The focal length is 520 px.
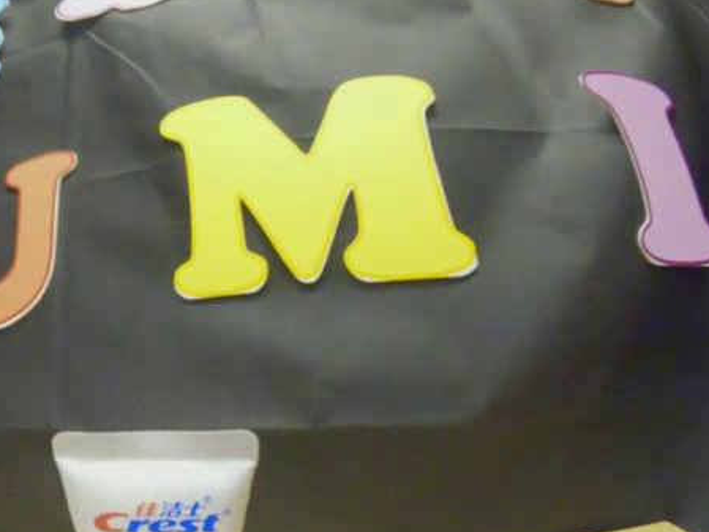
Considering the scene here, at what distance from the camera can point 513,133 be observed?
1.963ft

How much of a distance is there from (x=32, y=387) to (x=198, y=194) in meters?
0.346

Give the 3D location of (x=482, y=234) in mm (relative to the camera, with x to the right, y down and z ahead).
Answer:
(147, -47, 561)

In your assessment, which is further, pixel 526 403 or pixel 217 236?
pixel 217 236

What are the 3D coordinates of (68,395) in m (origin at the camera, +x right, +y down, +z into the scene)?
(-0.337, 0.167, 0.513)

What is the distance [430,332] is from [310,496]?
0.238 meters

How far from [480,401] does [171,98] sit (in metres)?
0.583

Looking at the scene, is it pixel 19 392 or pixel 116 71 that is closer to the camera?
pixel 19 392

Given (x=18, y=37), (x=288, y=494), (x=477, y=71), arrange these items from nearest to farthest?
(x=288, y=494)
(x=477, y=71)
(x=18, y=37)

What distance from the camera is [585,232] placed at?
550 millimetres

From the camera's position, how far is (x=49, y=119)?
0.668m

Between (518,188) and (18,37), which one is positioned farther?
(18,37)

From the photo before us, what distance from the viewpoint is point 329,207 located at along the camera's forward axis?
1.908ft

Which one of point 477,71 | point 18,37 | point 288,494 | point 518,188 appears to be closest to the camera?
point 288,494

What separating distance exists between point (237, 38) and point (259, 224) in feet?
1.171

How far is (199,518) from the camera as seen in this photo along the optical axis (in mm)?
84

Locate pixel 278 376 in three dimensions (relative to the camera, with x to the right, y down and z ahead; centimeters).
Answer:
(-8.0, 13.3, 52.4)

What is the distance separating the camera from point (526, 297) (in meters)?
0.537

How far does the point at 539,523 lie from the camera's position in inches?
19.62

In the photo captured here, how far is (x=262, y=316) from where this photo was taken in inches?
21.56

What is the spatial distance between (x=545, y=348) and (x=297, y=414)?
28.8 centimetres

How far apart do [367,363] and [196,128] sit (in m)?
0.398

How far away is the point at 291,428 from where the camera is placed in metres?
0.505
